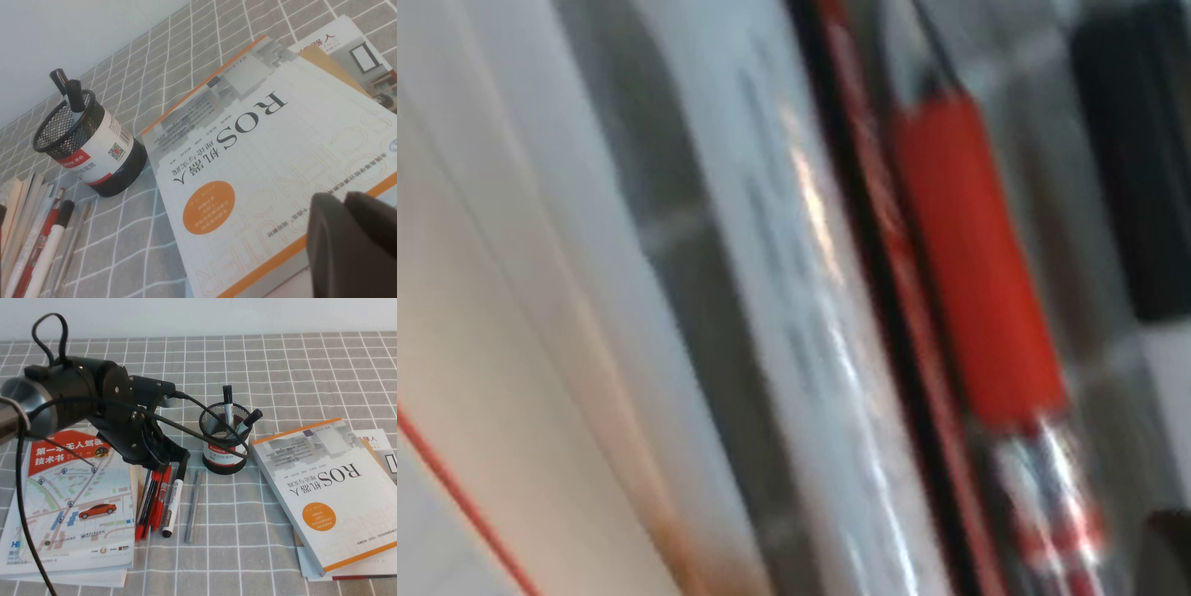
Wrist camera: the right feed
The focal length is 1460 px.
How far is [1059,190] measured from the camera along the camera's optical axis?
182 millimetres

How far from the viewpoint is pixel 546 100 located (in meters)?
0.172

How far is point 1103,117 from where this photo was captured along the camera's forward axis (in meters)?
0.181

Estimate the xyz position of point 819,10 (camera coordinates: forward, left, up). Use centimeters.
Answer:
(17.8, -0.3, 3.5)

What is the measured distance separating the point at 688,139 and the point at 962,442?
5.0cm

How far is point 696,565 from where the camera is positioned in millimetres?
173

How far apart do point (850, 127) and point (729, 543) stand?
0.052 m

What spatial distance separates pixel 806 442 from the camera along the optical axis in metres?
0.172

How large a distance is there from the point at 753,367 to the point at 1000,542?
1.47 inches

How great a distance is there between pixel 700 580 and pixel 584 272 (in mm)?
39

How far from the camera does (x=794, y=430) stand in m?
0.173

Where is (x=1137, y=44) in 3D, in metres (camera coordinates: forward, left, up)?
(0.178, -0.041, 0.030)

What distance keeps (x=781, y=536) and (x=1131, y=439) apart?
1.78 inches

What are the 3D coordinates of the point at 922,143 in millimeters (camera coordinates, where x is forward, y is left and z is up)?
(177, -16, 19)

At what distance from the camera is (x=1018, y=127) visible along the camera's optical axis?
18.2cm

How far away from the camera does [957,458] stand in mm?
178

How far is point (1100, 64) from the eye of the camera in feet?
0.591
